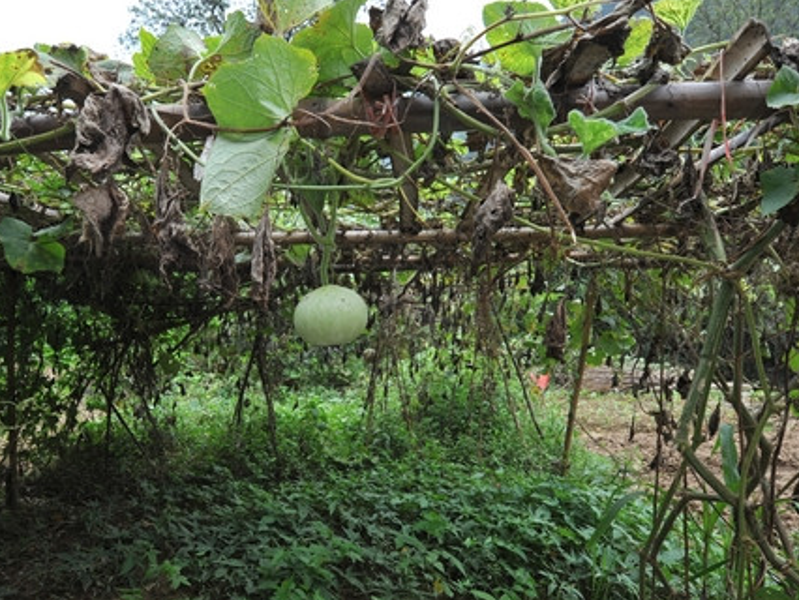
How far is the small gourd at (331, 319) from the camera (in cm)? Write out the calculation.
Edge pixels: (292, 315), (369, 315)
Real size ≈ 10.5 cm
Size in the image = 369 - 292 = 77 px
Focal length ≈ 620 px
Distance from the camera = focal length × real size / size in the image = 620 × 10.5 / 77 = 84.5 cm
